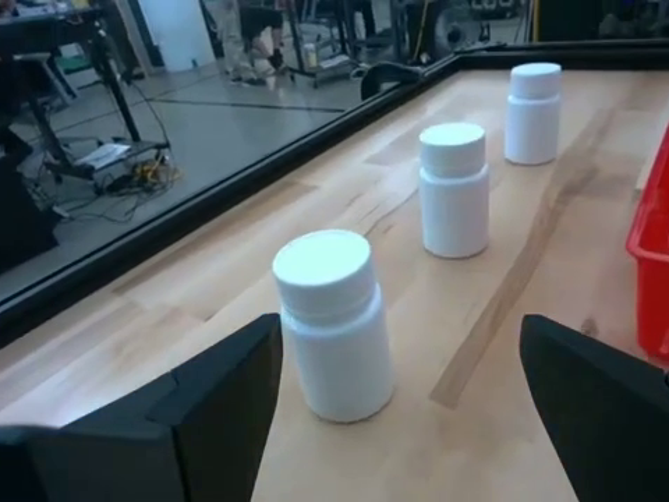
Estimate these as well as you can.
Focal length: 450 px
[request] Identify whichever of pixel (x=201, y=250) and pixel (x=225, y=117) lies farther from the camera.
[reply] The farther one is pixel (x=225, y=117).
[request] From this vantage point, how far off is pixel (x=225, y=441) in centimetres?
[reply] Roughly 7.3 cm from the viewpoint.
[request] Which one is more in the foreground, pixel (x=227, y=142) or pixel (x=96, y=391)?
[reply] Pixel (x=96, y=391) sits closer.
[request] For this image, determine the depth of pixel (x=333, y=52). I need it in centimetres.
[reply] About 429.5 cm.
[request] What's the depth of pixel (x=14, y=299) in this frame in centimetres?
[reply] 27.6 cm.
